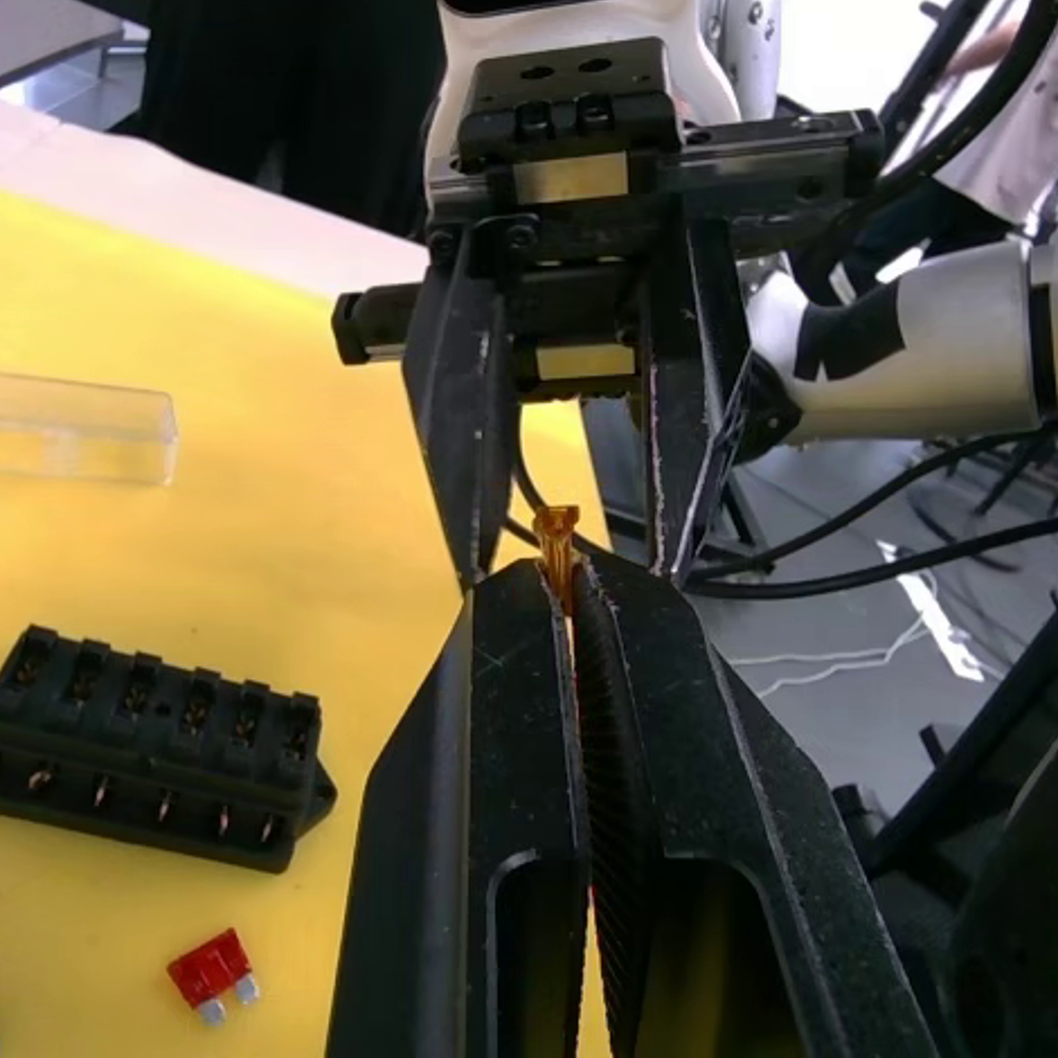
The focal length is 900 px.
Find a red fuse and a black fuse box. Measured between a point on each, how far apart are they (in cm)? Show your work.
Red fuse: pixel (212, 969), depth ≈ 21.8 cm
Black fuse box: pixel (88, 737), depth ≈ 23.0 cm
Gap across the image ≈ 6.5 cm
Depth gap = 23.0 − 21.8 = 1.2 cm
Total distance = √(gap across the image² + depth gap²) = √(6.5² + 1.2²) = 6.6 cm
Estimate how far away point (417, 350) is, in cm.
15.6
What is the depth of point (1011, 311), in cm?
30.3
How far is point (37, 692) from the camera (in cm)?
23.6
